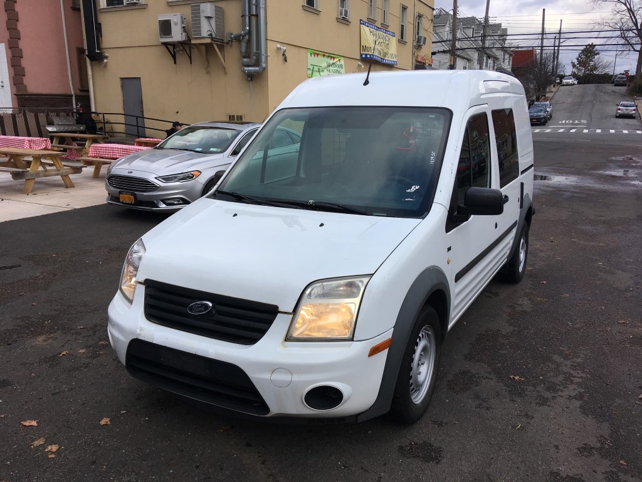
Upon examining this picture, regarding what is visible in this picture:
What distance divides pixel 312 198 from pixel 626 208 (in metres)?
9.10

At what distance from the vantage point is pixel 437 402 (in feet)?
11.1

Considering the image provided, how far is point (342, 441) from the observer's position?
9.73ft

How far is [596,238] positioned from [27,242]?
26.8 ft

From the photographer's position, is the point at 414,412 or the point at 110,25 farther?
the point at 110,25

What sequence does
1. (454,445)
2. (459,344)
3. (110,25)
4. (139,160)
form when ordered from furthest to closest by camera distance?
1. (110,25)
2. (139,160)
3. (459,344)
4. (454,445)

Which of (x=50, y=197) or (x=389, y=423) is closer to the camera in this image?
(x=389, y=423)

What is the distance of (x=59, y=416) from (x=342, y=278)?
2.01m

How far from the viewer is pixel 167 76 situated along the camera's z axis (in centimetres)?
1850

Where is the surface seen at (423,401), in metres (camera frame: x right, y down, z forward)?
(0.62, 0.98, 3.16)

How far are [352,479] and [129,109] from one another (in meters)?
19.4

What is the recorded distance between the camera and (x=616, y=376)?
380cm

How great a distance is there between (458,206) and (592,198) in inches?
371

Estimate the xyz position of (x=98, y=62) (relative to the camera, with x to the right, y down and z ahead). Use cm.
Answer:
(-833, -668, 1945)

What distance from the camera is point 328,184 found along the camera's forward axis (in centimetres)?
348

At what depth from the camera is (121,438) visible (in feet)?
9.73

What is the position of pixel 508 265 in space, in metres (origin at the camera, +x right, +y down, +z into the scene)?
(1.99, 0.26, 5.50)

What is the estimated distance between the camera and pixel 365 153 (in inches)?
139

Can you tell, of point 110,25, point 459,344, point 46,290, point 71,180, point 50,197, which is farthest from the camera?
point 110,25

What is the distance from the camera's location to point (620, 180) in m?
14.0

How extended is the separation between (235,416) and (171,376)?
41 centimetres

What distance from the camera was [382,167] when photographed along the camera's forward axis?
3.43m

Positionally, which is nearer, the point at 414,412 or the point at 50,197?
the point at 414,412
